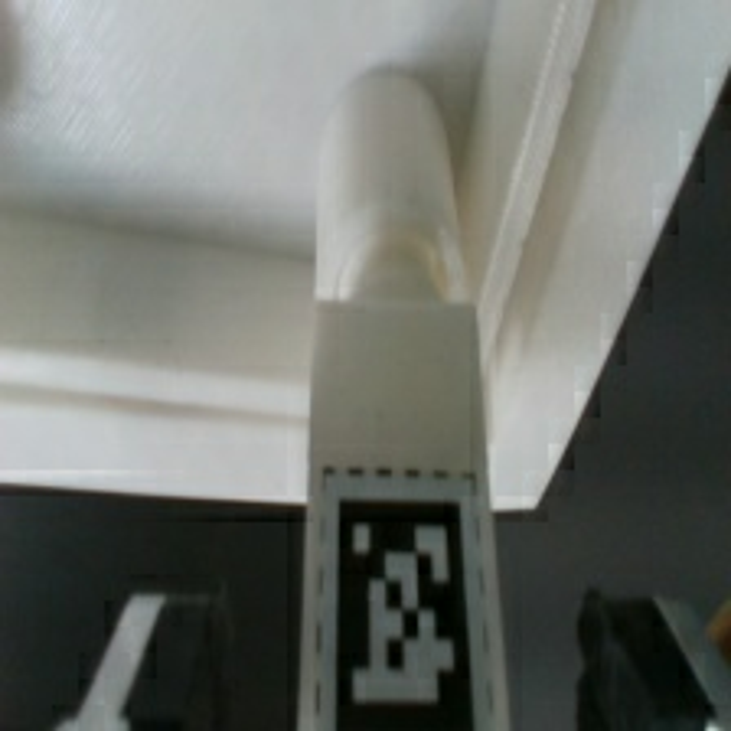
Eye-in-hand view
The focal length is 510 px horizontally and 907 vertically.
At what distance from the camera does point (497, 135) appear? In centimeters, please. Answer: Approx. 10.8 cm
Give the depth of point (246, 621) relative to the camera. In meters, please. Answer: Approx. 0.239 m
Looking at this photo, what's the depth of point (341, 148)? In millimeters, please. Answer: Approx. 115 mm
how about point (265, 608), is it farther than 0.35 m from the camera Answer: No
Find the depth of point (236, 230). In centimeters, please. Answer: Approx. 13.6 cm
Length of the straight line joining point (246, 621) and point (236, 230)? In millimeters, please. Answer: Approx. 137 mm
